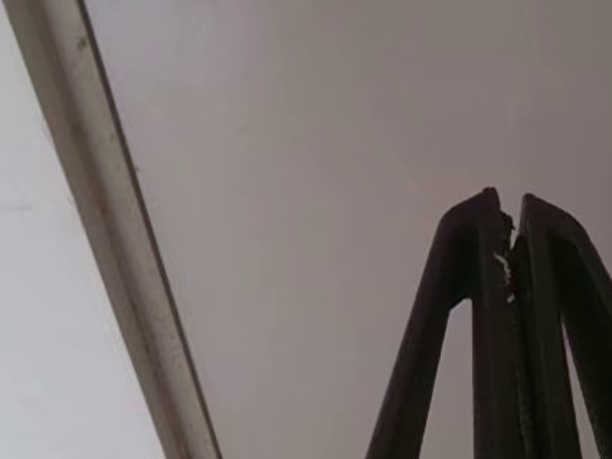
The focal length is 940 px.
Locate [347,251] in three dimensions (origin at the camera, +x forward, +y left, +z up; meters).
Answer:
(0.670, -0.032, -0.016)

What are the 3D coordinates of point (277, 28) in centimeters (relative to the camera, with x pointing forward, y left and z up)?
(57.7, 1.5, 12.1)

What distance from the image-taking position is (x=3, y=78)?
0.608 metres

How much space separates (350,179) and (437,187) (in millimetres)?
58

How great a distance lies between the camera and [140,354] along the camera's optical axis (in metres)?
0.747

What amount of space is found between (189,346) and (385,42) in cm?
31.0

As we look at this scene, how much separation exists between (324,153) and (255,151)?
4.7cm

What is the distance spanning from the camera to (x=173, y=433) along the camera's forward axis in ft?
2.615

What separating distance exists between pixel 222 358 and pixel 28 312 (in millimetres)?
149

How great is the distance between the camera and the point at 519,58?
558 mm

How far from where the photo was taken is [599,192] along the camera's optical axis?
603mm

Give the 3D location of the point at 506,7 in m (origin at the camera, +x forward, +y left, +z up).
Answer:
(0.542, -0.118, 0.130)

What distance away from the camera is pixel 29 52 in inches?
23.74

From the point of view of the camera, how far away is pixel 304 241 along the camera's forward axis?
67.1 centimetres

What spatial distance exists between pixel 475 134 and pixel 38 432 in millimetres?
447

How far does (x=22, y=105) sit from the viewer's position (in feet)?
2.024

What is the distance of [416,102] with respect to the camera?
58.8 cm
